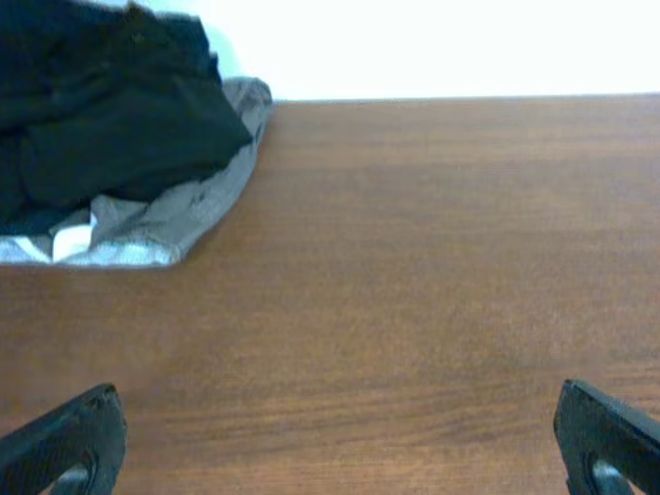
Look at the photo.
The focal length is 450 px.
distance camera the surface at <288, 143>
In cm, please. 47.8 cm
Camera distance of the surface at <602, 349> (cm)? 28.5 cm
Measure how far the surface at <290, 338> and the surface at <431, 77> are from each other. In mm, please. 385 mm
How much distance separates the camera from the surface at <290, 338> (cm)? 30.0 cm
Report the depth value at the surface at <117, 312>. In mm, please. 320 mm
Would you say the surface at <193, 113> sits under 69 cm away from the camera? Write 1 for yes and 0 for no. 1
